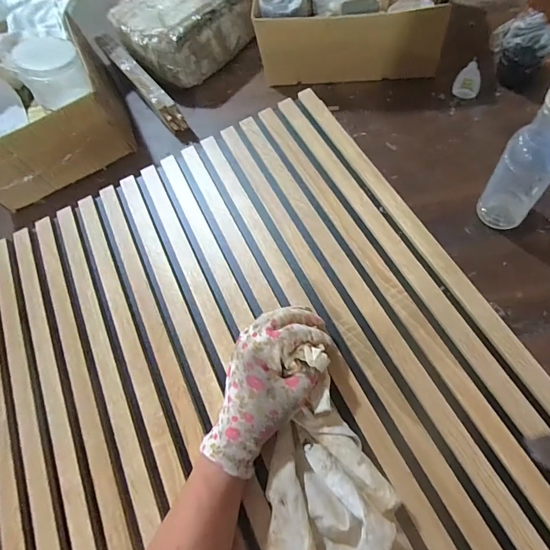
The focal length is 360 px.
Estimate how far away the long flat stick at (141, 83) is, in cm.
69.2
